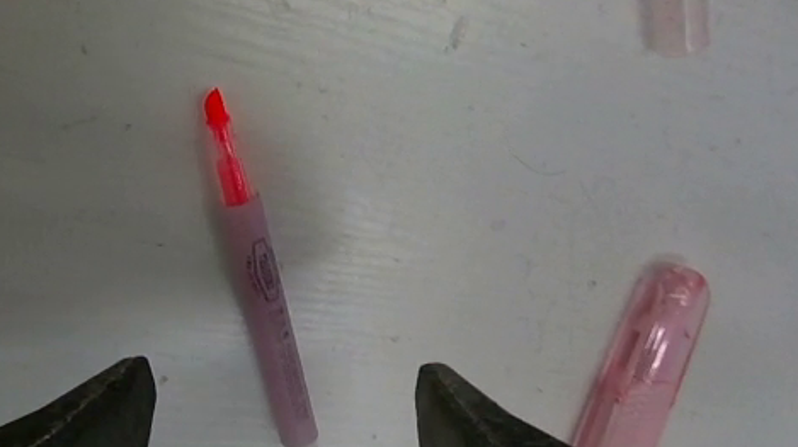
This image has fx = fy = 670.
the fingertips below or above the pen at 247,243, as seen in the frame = Below.
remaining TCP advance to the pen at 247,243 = 37 mm.
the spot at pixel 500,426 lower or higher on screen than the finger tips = Lower.
